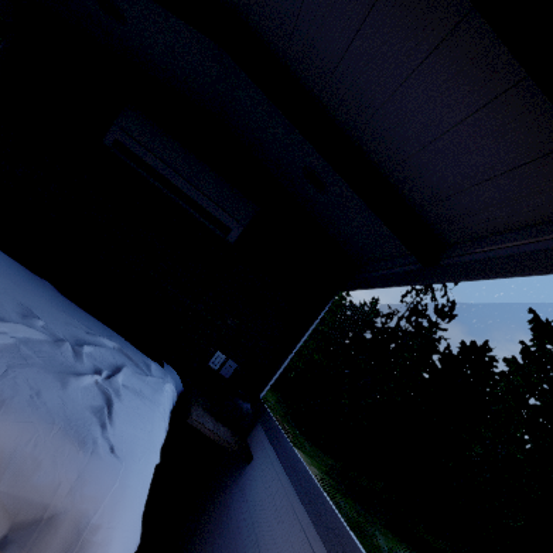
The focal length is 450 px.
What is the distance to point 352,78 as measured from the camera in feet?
5.95

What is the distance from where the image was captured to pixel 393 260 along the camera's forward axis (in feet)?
8.96

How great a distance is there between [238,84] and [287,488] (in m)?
2.10

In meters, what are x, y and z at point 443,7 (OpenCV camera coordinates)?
(0.44, -0.70, 1.31)

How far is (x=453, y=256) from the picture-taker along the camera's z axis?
6.87 ft

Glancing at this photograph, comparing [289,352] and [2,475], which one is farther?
[289,352]

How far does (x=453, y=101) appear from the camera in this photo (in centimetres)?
151

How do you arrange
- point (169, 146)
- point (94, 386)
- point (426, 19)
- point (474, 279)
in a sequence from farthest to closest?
point (169, 146) > point (474, 279) > point (94, 386) > point (426, 19)

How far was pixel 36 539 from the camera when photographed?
0.95 meters

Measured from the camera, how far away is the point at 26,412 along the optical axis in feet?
3.63

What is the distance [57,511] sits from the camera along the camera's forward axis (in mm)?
997

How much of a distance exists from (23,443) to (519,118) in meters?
1.59

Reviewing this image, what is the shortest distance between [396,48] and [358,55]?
0.63ft

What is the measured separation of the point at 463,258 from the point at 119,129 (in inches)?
93.6

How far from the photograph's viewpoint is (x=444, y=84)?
1.49 meters

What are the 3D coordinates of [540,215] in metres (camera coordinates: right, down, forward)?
(0.89, -0.19, 1.58)

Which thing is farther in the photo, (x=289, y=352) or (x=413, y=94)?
(x=289, y=352)

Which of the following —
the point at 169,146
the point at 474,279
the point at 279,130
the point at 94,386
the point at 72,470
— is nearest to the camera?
the point at 72,470

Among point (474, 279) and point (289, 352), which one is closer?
point (474, 279)

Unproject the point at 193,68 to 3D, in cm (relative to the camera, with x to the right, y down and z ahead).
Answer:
(-49, -117, 276)

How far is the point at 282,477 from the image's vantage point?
6.50 feet

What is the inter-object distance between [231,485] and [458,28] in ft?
7.61

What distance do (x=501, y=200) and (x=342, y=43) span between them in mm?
786
